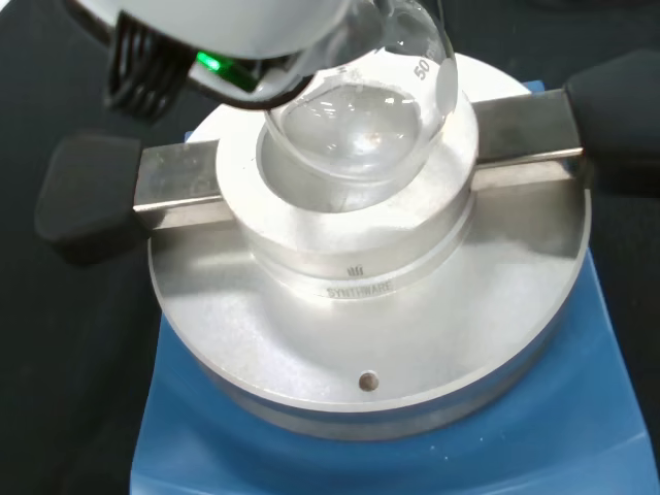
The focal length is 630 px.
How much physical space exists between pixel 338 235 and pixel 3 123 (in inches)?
11.44

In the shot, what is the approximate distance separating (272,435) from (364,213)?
81 millimetres

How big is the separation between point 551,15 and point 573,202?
20.4 cm

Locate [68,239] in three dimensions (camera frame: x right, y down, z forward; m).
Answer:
(-0.085, -0.003, 0.204)

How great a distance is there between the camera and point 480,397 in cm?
19.0

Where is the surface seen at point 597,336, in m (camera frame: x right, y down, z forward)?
(0.085, 0.028, 0.204)

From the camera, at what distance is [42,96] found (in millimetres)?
387

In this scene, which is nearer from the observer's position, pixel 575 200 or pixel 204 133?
pixel 575 200

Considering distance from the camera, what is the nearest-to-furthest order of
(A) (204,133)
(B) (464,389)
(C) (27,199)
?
(B) (464,389), (A) (204,133), (C) (27,199)

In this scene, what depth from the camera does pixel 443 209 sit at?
0.18 meters

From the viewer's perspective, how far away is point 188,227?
8.80 inches

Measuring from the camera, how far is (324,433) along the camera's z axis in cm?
19.6

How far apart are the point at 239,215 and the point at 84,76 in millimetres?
256

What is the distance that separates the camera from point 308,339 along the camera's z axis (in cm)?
19.2

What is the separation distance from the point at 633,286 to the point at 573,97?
0.12 meters

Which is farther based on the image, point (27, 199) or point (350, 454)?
point (27, 199)

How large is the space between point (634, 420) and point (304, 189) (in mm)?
119

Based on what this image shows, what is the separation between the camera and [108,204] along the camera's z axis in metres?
0.21

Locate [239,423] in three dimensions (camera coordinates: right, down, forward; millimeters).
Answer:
(-31, 59, 211)

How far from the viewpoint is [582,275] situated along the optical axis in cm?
21.8

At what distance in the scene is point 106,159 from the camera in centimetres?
21.9

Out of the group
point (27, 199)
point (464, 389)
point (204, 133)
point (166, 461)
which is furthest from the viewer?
point (27, 199)

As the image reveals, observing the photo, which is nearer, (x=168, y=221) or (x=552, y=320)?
(x=552, y=320)
